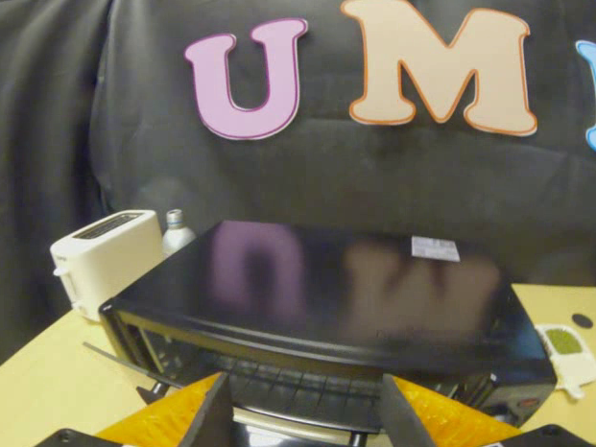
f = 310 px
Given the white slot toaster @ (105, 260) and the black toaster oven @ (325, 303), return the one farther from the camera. the white slot toaster
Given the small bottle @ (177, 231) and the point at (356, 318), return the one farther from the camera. the small bottle @ (177, 231)
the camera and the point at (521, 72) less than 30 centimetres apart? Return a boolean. false
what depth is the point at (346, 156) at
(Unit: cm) 60.4 centimetres
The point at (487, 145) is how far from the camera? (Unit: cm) 49.5 centimetres
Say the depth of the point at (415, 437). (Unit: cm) 7.9 centimetres
